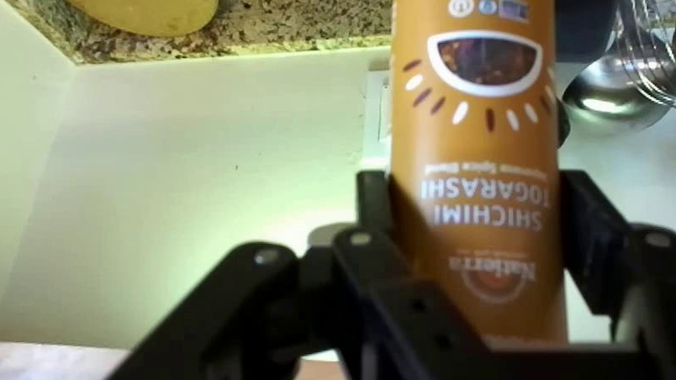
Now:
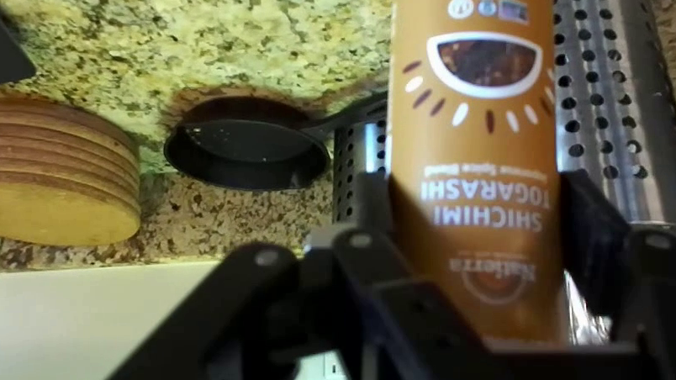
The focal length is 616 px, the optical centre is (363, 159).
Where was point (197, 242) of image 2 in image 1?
[266, 33]
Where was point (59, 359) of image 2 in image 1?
[135, 132]
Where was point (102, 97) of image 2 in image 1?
out of view
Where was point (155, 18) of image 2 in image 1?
out of view
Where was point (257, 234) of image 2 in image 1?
[322, 26]
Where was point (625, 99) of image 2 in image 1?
out of view
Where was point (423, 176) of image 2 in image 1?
moved
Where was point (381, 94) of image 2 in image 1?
out of view
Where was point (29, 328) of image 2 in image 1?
[109, 108]
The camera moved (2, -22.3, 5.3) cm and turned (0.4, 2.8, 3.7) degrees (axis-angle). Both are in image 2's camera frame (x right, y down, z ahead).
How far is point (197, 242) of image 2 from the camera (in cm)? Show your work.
In image 1: (266, 33)
Lens distortion: small
Without the rotation = (266, 33) rotated by (-0.4, -2.8, -3.7) degrees = (227, 44)
Shift in y = 44 - 242 = -198 px
Pixels from centre = 44 - 159 = -115 px
Depth = (focal length · move down - pixels from centre · move ahead) / shift = (616 · (-22.3) - (-115) · 5.3) / (-198) = (-13736.8 - (-609.5)) / (-198) = -13127.3 / (-198) = 66.3 cm
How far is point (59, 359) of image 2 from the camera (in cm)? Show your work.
In image 1: (135, 132)
Lens distortion: small
Without the rotation = (135, 132) rotated by (-0.4, -2.8, -3.7) degrees = (99, 152)
Shift in y = 152 - 359 = -207 px
Pixels from centre = 152 - 159 = -7 px
Depth = (focal length · move down - pixels from centre · move ahead) / shift = (616 · (-22.3) - (-7) · 5.3) / (-207) = (-13736.8 - (-37.1)) / (-207) = -13699.7 / (-207) = 66.2 cm
